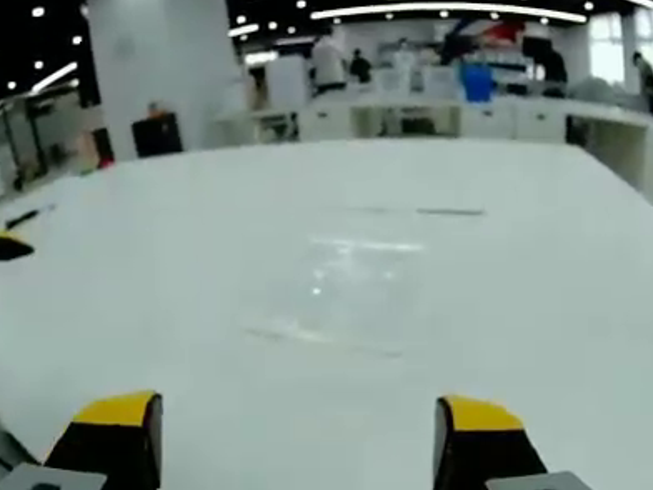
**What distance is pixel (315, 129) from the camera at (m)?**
About 2.484m

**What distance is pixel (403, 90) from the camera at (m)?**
About 2.347m

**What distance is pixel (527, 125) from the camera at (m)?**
About 2.135m

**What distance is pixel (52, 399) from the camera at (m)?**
About 0.263m

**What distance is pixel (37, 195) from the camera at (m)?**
About 1.157m

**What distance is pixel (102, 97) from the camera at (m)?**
About 2.632m

